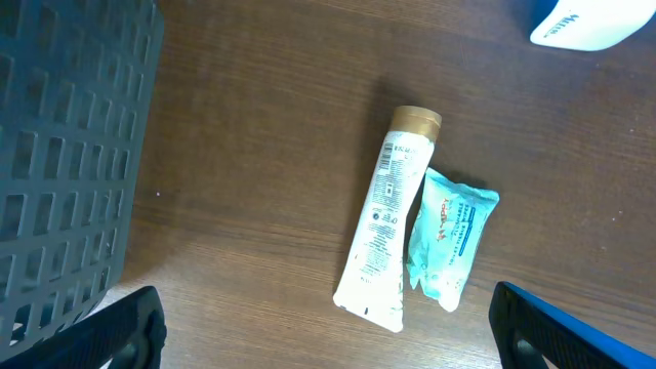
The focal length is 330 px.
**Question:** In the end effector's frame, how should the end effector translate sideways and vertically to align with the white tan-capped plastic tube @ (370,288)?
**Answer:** It's 4.1cm right and 16.1cm down.

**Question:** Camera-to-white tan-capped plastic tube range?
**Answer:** Its depth is about 32.4cm.

